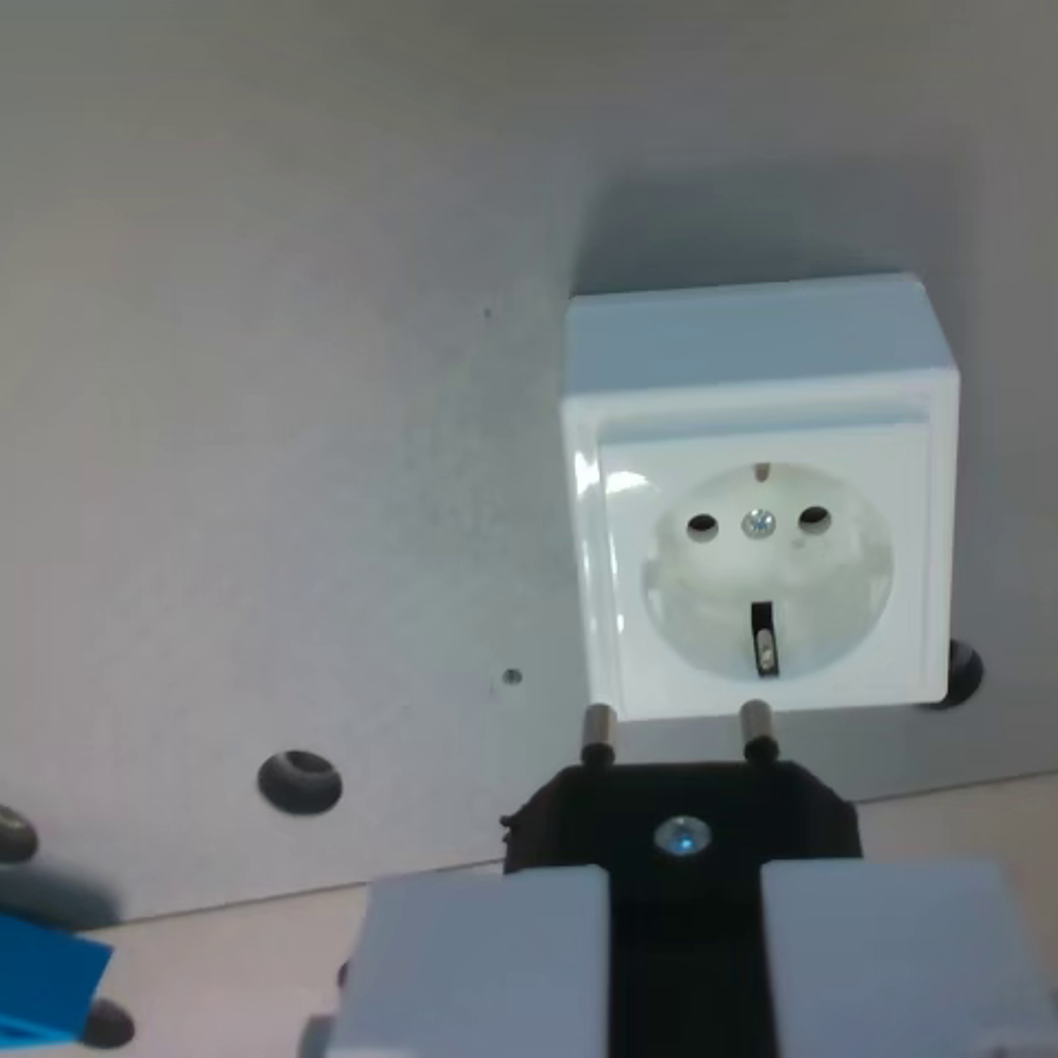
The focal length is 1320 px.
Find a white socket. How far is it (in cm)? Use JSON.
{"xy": [763, 430], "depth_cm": 20.6}
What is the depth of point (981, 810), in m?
0.299
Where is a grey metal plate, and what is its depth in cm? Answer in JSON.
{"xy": [267, 247], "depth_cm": 23.6}
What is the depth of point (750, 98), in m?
0.226
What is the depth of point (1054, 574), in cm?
27.1
